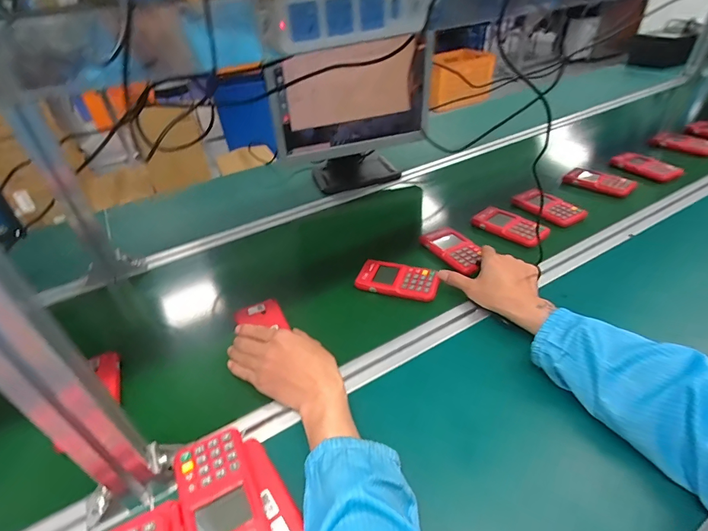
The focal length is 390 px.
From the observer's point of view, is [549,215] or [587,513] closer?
[587,513]

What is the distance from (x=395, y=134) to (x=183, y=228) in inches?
26.05

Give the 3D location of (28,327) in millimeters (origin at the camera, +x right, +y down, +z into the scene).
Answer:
(-214, 41, 248)

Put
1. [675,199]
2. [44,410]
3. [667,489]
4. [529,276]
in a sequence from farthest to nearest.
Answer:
[675,199] → [529,276] → [667,489] → [44,410]

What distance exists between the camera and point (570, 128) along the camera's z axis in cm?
113.3

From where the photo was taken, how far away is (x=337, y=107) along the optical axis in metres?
0.935

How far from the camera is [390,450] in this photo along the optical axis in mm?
386

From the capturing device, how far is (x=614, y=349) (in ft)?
1.425

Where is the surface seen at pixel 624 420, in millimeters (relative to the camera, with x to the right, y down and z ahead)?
(280, 161, 408)

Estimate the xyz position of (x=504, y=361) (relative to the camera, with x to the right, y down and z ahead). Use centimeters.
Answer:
(19.6, 12.5, 50.7)

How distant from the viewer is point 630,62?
4.669 feet

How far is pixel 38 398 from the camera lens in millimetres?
275

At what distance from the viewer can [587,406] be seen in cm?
43.6

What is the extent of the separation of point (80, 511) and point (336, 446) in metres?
0.274

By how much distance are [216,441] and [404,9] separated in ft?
1.728

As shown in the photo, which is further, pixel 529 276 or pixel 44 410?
pixel 529 276

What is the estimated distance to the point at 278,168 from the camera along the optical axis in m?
0.993

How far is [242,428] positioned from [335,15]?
47.2 centimetres

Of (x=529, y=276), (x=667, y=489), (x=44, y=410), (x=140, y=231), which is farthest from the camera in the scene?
(x=140, y=231)

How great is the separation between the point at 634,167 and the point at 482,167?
319 millimetres

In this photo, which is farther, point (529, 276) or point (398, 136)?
point (398, 136)

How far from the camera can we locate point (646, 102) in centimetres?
117.9

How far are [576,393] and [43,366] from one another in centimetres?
50.7
